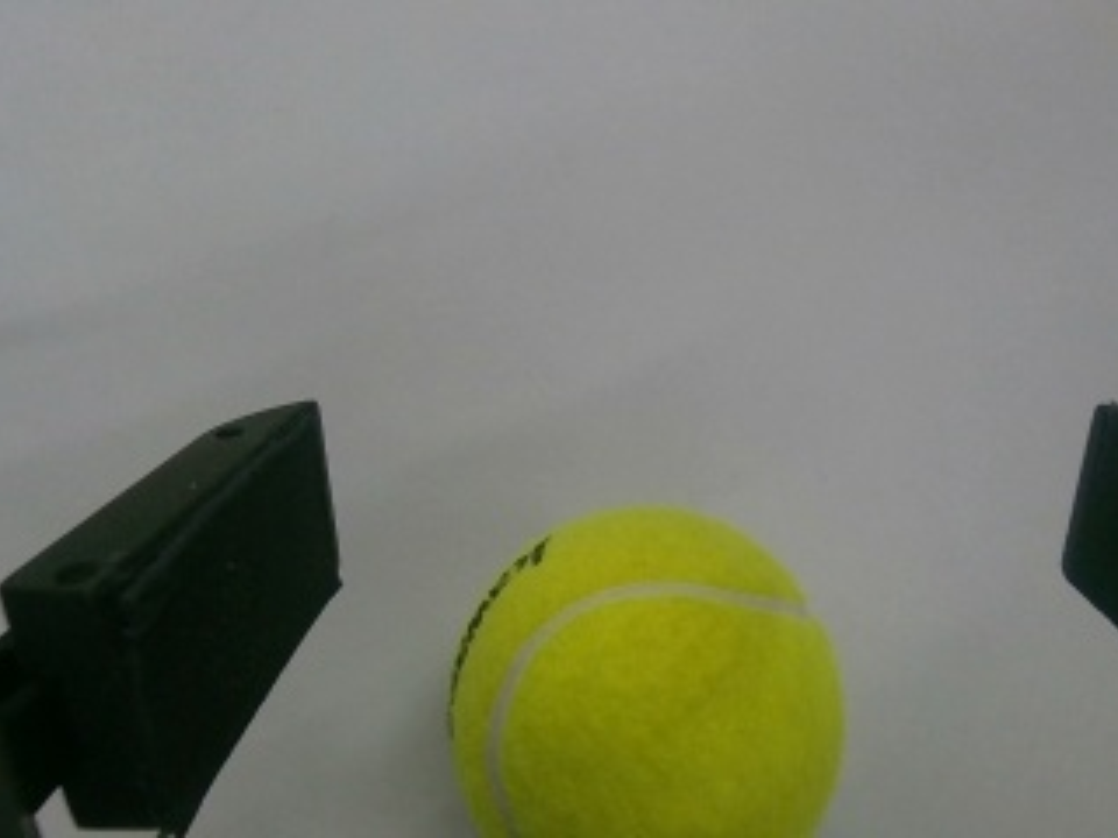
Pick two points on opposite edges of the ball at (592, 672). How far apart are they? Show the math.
Physical span: about 6.3 cm
Edges: (452, 672), (840, 672)
Apparent span = 840 - 452 = 388 px
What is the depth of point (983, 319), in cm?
23.8
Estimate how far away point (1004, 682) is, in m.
0.184
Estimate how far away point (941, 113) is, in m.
0.279
